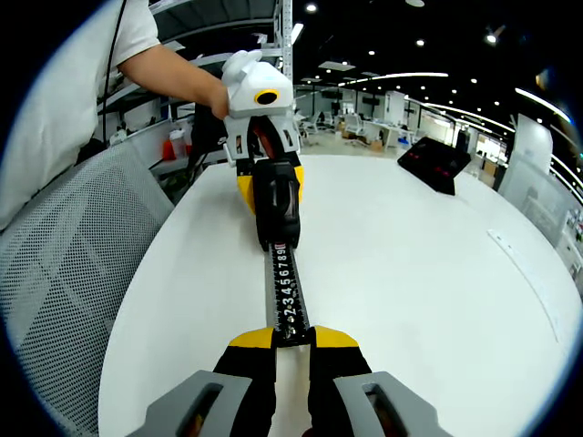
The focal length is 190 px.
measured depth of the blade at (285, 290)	142 millimetres
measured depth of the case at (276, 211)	182 millimetres
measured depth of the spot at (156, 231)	259 millimetres
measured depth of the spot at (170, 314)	134 millimetres
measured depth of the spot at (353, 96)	4410 millimetres
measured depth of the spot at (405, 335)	120 millimetres
